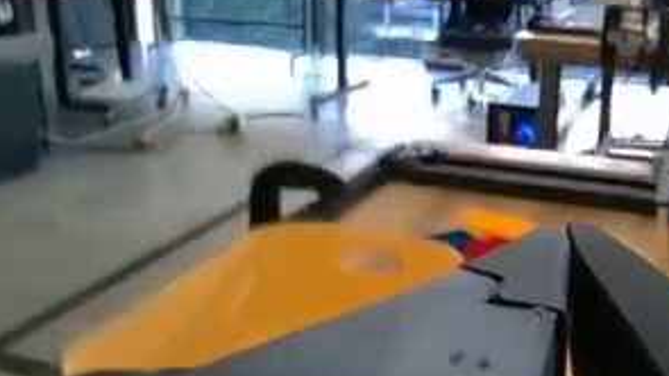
> Estimate how far from the lens point (105,345) is.
A: 393 millimetres
B: 182 millimetres
A
> What's the distance from my viewpoint to point (468,227)?
A: 665 millimetres
B: 5294 millimetres
C: 2651 millimetres
D: 1328 millimetres
A
> At what distance from the camera does point (223,347) appear?
A: 480 millimetres
B: 305 millimetres
C: 194 millimetres
A
> How much distance lies between point (150,195) and point (661,216), point to point?
A: 7506 millimetres
B: 2820 millimetres
C: 4601 millimetres
D: 1728 millimetres
B
